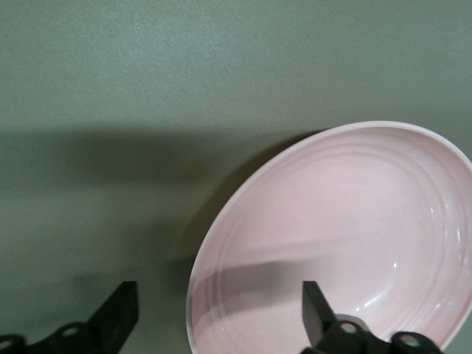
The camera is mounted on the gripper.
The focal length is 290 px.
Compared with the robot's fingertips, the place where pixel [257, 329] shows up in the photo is lower.
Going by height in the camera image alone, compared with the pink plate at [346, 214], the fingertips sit lower.
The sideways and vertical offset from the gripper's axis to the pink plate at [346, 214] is 7.7 centimeters right and 4.0 centimeters up.
